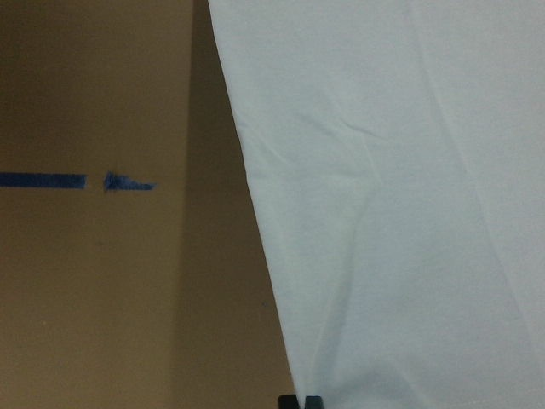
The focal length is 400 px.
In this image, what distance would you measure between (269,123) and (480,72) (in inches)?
6.59

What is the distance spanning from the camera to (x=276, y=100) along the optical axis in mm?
257

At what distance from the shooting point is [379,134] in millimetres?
272

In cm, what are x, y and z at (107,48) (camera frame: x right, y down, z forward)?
(-11.3, -10.9, 27.1)

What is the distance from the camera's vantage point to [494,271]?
0.270 m

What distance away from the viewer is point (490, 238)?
29.5 centimetres

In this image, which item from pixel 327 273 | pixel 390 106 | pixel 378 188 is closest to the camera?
pixel 327 273

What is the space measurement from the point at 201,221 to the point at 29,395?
0.180m

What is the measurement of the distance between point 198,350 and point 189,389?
0.103 ft

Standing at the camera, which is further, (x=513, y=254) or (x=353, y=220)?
(x=513, y=254)

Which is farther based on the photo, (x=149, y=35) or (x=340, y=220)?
(x=149, y=35)

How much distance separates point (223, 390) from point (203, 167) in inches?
6.64

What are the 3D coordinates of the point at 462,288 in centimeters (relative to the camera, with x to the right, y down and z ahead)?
(12.4, 5.3, 25.9)

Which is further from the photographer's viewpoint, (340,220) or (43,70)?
(43,70)

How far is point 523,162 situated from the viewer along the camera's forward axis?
298 millimetres

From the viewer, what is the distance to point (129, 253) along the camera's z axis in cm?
28.5

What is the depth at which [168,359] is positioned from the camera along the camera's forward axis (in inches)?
11.58

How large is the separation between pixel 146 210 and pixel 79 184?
0.049 m

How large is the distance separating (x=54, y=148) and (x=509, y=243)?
336 millimetres

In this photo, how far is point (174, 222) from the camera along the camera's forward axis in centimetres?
28.5

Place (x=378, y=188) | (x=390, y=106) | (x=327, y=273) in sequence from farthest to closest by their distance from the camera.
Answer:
(x=390, y=106)
(x=378, y=188)
(x=327, y=273)

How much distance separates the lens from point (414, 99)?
0.283m

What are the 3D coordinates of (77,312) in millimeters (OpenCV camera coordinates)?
(-141, 76, 286)
